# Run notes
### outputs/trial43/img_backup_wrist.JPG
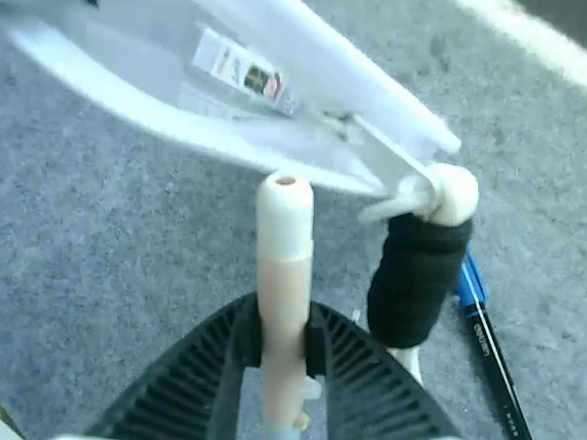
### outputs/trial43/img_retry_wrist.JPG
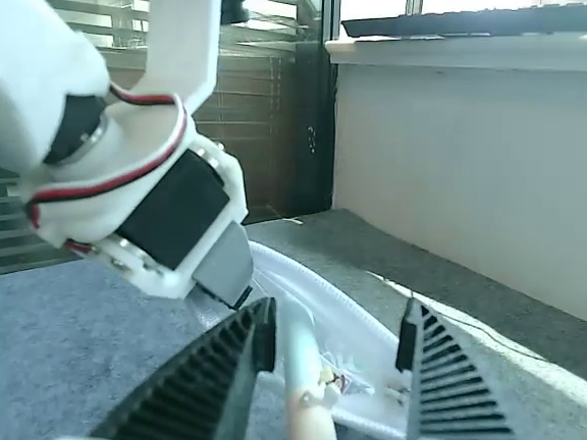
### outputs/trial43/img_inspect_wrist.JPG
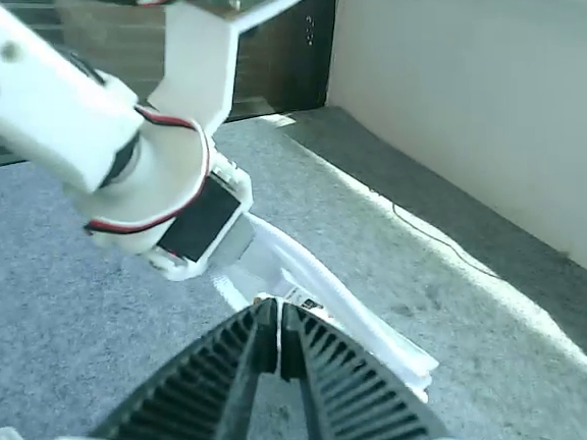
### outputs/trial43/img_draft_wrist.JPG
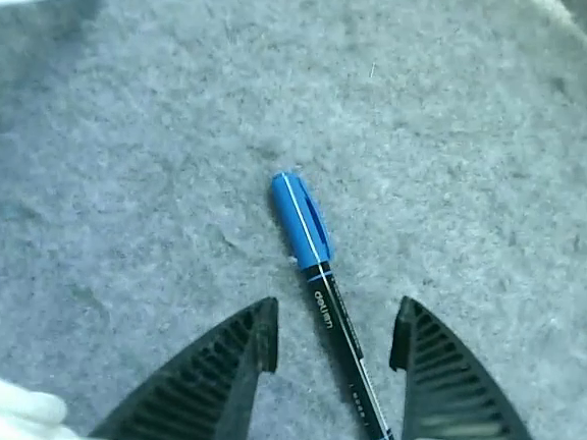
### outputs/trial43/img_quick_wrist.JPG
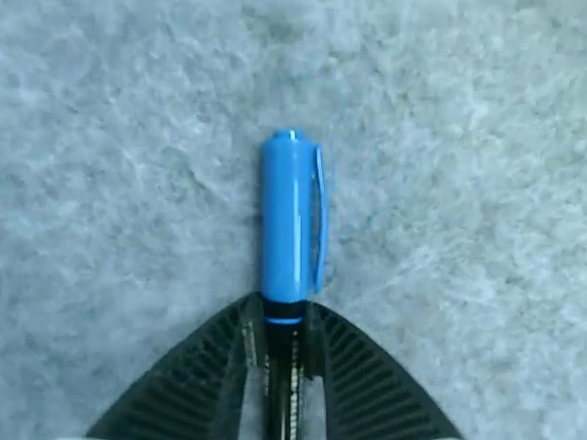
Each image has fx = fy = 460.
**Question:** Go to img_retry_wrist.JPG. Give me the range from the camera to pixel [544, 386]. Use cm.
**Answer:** 35.9

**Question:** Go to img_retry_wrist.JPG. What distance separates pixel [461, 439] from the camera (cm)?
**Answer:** 7.8

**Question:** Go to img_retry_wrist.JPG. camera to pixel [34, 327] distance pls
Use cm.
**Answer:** 43.2

